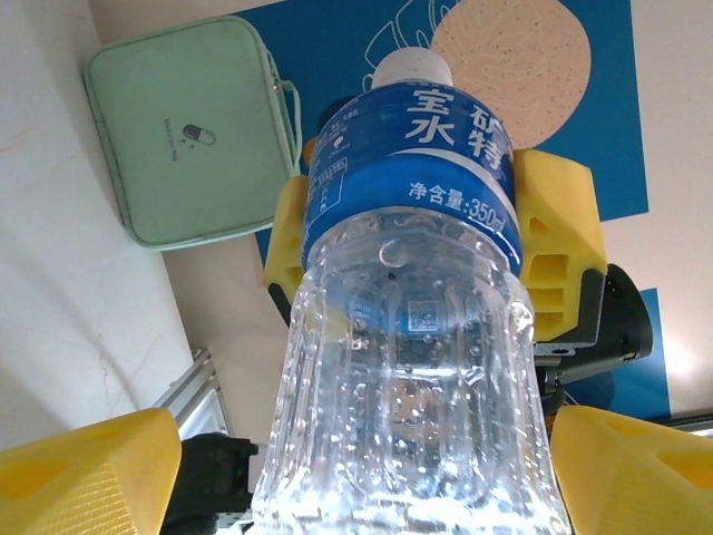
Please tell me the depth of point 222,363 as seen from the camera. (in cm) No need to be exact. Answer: 74
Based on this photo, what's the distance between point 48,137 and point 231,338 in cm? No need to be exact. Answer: 39
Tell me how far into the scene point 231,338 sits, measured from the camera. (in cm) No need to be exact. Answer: 73
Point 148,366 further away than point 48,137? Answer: Yes.
